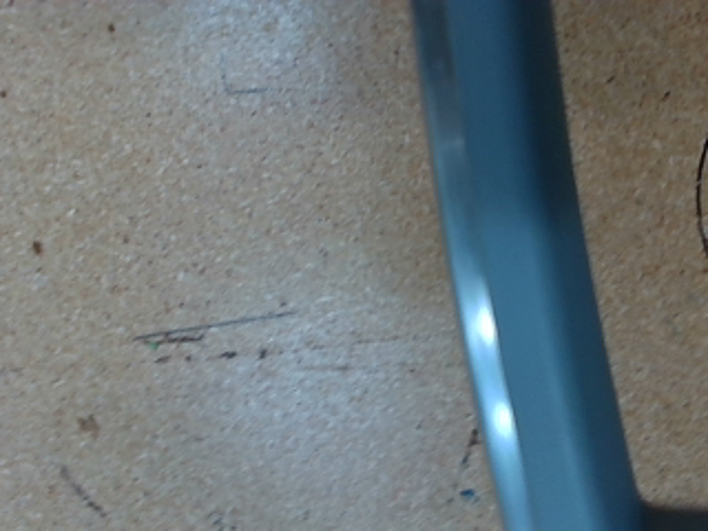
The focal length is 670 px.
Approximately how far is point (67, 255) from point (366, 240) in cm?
11.1

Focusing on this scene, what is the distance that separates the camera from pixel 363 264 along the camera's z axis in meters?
0.253

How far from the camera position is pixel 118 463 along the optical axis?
25.5 cm

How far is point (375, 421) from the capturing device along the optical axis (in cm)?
25.4

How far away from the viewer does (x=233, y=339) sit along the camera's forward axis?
253 millimetres

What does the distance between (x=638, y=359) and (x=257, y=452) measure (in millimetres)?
147

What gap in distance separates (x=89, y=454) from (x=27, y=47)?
0.152m

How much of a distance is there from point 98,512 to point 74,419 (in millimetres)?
36

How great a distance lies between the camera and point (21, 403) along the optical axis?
0.254m

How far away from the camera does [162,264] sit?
25.3cm

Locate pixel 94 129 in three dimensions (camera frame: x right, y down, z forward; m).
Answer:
(-0.100, -0.049, 0.252)

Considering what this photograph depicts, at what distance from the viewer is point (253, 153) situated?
25.2cm

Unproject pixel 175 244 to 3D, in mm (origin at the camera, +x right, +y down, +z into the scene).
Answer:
(-70, -7, 253)

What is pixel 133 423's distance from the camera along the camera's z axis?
0.254 metres

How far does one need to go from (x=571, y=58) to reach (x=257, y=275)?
0.142 meters

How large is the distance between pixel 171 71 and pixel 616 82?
0.165m

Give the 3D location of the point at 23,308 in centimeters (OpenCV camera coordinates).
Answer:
(-12.7, 1.7, 25.3)

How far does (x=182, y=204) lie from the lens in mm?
252
